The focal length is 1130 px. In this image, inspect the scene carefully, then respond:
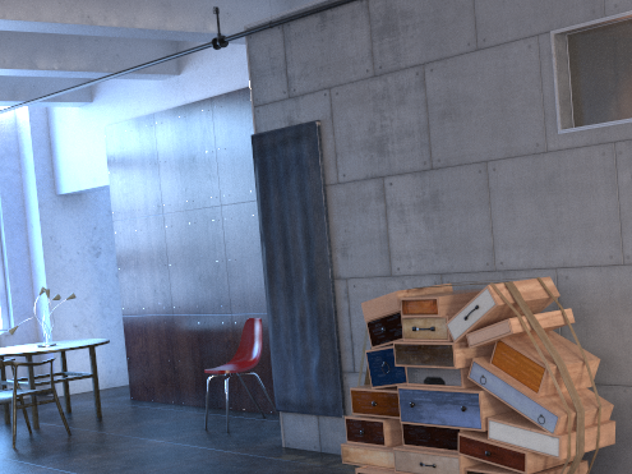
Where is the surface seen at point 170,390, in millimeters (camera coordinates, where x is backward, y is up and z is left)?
(-12482, -1685, 1590)

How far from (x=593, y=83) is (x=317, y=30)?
8.25 feet

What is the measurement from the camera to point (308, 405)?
8.71 m

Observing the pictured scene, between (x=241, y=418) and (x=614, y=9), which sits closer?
(x=614, y=9)

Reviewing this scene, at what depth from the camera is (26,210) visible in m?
14.6

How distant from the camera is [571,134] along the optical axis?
258 inches

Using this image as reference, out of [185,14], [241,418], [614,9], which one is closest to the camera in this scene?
[614,9]

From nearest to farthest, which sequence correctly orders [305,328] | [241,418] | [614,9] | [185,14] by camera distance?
[614,9]
[305,328]
[185,14]
[241,418]

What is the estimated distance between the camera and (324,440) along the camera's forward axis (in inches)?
340

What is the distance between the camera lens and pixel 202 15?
9.76 meters

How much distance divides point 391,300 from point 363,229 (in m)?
1.36

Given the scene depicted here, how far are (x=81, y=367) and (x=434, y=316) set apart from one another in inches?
350

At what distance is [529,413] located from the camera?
235 inches

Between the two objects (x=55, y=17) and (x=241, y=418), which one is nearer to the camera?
(x=55, y=17)

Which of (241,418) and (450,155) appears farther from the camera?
(241,418)

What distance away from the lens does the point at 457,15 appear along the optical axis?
23.8 ft

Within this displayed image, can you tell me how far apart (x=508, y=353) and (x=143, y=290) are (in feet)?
23.9

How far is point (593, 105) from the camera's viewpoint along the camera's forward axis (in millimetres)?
6557

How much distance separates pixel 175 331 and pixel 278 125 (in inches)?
163

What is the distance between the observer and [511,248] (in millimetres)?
6992

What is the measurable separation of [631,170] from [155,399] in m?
7.75

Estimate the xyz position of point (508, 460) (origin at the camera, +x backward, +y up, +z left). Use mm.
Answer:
(-6094, -1226, -1057)

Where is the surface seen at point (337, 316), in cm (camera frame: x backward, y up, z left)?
(-842, -59, -16)
